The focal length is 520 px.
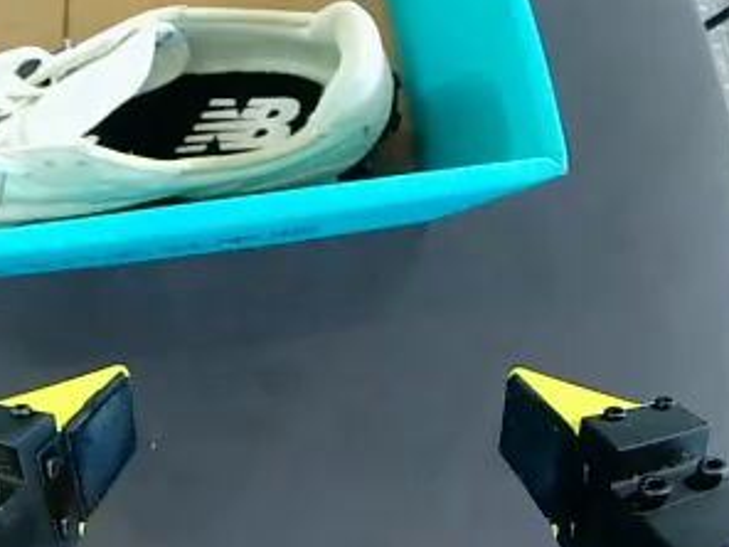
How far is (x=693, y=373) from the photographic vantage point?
0.358 m

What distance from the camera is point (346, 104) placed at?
7.05 inches

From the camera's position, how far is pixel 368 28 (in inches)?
6.80

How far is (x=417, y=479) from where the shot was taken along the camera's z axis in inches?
12.10

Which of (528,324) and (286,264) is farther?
(528,324)

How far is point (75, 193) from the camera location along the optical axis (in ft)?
0.595

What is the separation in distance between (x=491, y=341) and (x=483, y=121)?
14.9cm

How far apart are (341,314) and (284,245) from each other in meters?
0.051

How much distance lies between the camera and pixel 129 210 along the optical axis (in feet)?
0.665

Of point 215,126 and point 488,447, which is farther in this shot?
point 488,447

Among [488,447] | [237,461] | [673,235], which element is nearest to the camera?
[237,461]

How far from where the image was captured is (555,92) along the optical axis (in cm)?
33.1

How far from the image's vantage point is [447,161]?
26.8 centimetres

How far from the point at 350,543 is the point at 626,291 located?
250 millimetres

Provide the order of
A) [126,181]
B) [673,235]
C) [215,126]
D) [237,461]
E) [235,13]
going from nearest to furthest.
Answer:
[126,181]
[235,13]
[215,126]
[237,461]
[673,235]

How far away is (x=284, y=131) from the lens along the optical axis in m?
0.243

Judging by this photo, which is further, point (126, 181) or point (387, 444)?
point (387, 444)

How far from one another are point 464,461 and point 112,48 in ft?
0.981

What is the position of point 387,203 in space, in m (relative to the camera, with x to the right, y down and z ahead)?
(0.008, -0.022, 0.166)

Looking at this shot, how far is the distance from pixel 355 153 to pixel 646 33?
0.313 metres

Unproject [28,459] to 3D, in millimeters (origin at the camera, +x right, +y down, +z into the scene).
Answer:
(-50, 31, 64)

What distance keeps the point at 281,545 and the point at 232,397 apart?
0.339ft

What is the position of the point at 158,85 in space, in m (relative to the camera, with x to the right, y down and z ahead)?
(-0.100, -0.090, 0.226)
